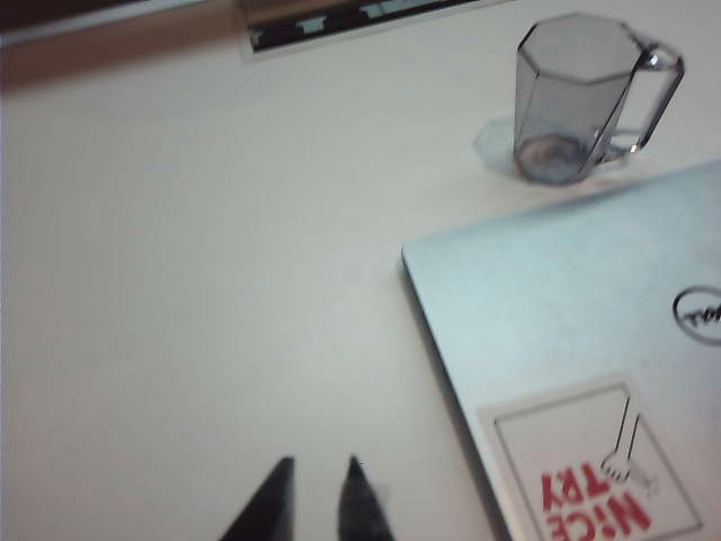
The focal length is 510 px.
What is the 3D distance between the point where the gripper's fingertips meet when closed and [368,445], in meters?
0.220

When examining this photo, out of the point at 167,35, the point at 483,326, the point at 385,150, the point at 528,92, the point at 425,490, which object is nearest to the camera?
the point at 425,490

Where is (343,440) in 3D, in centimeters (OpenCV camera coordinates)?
(-1.6, 10.1, 30.8)

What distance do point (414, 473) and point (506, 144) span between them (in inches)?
11.28

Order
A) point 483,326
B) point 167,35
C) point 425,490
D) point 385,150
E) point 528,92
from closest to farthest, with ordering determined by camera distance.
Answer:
point 425,490
point 483,326
point 528,92
point 385,150
point 167,35

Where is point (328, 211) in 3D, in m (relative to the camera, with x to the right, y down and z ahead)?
(-0.034, -0.050, 0.419)

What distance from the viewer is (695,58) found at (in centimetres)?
48.7

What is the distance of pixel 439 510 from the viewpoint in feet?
0.917

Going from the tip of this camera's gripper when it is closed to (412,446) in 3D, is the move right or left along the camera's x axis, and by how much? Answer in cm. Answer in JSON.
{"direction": "right", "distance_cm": 3.4}

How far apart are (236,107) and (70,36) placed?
0.954 ft

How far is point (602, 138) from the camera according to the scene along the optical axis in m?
0.371

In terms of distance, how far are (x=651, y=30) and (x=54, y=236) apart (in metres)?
0.597

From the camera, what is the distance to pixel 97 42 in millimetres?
614

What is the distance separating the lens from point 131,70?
0.572 m

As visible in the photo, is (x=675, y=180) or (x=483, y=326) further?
(x=675, y=180)

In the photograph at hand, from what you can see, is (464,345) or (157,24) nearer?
(464,345)

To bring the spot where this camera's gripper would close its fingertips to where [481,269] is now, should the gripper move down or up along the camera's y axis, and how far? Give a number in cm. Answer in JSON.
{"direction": "up", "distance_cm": 3.9}

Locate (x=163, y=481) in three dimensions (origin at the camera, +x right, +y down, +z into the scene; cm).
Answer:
(-12.2, 12.4, 30.4)

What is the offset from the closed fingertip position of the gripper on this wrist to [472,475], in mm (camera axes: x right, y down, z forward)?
(67, 76, 194)

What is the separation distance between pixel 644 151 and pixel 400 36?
11.17 inches

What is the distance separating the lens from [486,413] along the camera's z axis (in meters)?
0.288

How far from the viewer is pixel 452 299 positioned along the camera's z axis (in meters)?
0.333

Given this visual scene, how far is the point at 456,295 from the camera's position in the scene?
334 millimetres

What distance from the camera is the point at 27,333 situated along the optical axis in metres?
0.378

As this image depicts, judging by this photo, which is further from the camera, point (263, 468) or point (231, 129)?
point (231, 129)

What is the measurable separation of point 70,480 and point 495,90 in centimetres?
45.9

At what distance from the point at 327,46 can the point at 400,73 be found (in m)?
0.099
